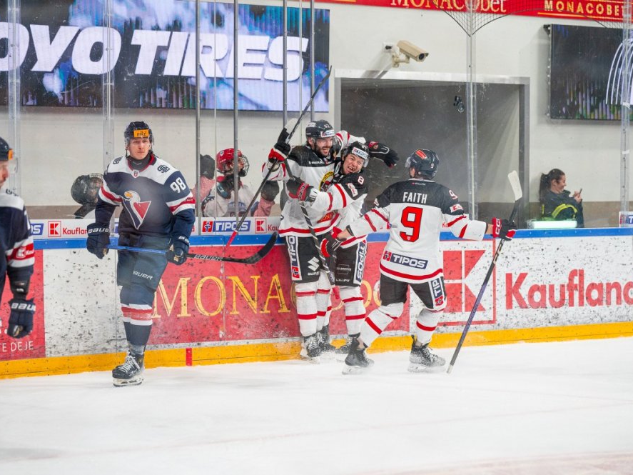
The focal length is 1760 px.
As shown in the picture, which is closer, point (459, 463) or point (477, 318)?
point (459, 463)

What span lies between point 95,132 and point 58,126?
33 cm

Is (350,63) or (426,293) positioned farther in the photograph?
(350,63)

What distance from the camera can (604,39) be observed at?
44.5ft

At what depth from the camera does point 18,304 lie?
21.4 ft

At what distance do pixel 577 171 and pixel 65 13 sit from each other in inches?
179

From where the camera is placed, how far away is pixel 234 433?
7.25 metres

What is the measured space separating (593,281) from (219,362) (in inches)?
119

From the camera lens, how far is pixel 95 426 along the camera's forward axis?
7.48 meters

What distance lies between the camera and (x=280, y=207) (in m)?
11.2

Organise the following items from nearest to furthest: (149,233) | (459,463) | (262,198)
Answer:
(459,463)
(149,233)
(262,198)

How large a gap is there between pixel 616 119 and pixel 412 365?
382cm

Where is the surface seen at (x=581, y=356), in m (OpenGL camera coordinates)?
(1.63, -0.73, -10.76)

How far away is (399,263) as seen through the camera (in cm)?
977

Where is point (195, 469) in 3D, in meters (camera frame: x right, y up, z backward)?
(-0.43, -0.82, -6.24)

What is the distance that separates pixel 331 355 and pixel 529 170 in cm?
462

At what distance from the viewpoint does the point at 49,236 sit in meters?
9.84

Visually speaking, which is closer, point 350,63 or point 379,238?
point 379,238

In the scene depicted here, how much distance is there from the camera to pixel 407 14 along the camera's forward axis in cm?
1518

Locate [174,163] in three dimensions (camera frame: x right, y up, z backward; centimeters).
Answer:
(-87, 46, -1079)

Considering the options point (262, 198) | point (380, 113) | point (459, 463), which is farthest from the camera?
point (380, 113)

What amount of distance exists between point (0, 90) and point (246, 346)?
2139 mm

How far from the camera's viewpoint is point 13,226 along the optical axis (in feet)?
21.4
